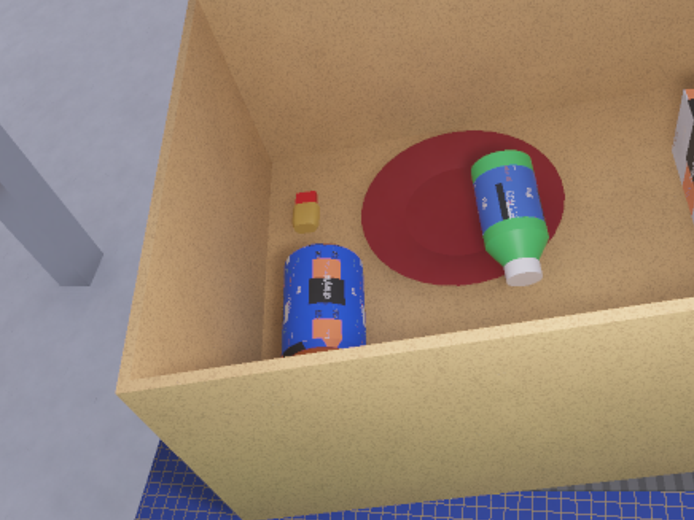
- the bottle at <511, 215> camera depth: 0.640 meters
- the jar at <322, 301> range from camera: 0.632 meters
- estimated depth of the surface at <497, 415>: 0.477 meters
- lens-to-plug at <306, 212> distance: 0.768 meters
